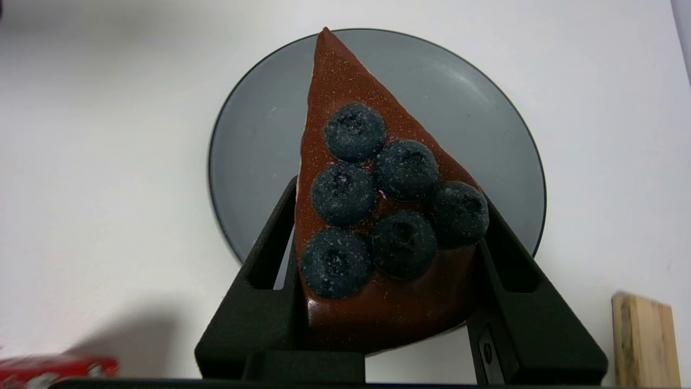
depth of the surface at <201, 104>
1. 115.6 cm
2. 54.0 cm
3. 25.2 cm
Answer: 3
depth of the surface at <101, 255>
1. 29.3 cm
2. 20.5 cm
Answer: 2
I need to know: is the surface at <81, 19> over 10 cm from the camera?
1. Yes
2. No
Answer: 1
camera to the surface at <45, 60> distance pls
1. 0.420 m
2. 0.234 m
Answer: 2
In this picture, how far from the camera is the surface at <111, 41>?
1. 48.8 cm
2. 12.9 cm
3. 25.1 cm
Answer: 3
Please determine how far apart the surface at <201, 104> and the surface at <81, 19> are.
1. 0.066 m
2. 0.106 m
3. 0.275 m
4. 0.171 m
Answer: 2
